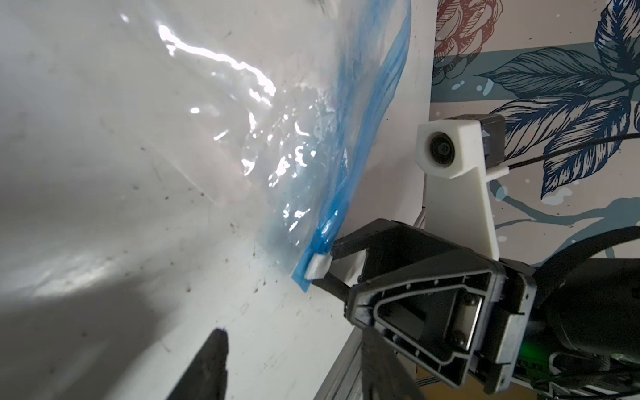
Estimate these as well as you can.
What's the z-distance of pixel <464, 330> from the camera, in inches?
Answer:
6.9in
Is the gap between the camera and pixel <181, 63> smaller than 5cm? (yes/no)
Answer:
no
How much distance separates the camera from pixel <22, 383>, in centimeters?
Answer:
6.5cm
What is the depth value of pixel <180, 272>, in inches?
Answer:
4.0in
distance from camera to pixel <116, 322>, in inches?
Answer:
3.3in
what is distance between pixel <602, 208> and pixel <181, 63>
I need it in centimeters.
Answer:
70.5cm
